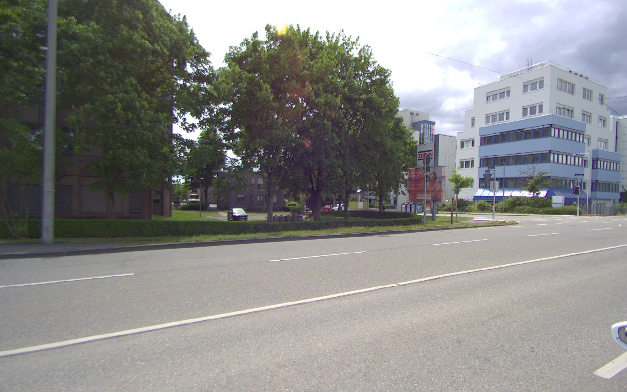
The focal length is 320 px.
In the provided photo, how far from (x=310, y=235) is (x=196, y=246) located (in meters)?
4.33

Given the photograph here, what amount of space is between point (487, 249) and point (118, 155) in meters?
13.0

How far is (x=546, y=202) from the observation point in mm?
39790

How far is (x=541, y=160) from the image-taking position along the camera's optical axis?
48.2 m

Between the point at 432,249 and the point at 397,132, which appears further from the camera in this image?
the point at 397,132

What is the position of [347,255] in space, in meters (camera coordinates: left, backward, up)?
(-0.82, -8.33, -1.43)

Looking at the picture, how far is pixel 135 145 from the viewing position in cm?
1267

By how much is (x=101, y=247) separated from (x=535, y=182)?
157 feet

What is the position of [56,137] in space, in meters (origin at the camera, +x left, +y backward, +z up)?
(9.47, -11.72, 2.12)

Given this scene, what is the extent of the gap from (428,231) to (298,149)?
24.9 feet

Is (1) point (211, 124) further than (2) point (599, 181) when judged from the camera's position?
No

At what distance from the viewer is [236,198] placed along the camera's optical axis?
176ft

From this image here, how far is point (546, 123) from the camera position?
4755 centimetres

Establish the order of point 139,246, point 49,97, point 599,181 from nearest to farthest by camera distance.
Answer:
point 139,246 → point 49,97 → point 599,181

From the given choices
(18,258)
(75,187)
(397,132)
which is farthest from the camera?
(397,132)

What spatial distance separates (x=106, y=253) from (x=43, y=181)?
179 inches

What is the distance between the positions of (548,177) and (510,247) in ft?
158

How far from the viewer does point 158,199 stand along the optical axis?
37.5 meters

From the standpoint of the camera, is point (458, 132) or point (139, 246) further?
point (458, 132)

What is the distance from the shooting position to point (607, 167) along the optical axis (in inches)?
2246

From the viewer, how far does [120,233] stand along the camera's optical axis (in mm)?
14494

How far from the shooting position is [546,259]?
787 centimetres

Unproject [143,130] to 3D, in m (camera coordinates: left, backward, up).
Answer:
(6.44, -12.02, 2.42)
